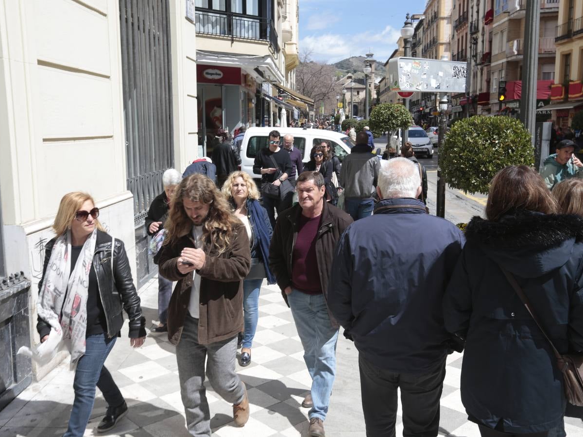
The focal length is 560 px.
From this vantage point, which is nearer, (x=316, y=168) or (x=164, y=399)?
(x=164, y=399)

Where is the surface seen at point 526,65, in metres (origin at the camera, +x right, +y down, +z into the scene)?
(2.86, -1.86, 6.76)

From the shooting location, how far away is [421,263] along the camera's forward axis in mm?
2656

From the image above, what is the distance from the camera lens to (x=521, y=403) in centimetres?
236

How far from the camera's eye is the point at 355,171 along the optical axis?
8.18 meters

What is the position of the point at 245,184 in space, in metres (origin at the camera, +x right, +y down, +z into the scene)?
(-0.38, -0.28, 4.68)

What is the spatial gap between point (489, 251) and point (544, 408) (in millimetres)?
713

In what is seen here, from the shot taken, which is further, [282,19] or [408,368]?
[282,19]

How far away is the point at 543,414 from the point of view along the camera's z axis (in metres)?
2.37

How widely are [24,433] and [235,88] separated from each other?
17.6 metres

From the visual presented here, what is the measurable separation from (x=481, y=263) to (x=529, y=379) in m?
0.52

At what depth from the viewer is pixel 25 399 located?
4.17 m

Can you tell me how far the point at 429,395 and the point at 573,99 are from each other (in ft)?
107

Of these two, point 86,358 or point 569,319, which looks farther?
point 86,358

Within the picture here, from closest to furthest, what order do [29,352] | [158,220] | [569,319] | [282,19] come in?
[569,319] → [29,352] → [158,220] → [282,19]

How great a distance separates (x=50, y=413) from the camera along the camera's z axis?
13.1 feet

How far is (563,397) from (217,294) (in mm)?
1935

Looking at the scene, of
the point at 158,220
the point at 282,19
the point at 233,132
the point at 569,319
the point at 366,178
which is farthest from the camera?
the point at 282,19

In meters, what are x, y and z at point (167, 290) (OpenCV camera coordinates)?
(-1.20, 0.69, 5.47)

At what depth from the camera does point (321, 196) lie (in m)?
3.83

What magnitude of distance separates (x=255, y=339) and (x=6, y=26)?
341cm

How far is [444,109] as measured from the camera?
9.67 meters

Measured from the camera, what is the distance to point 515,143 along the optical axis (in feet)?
22.9
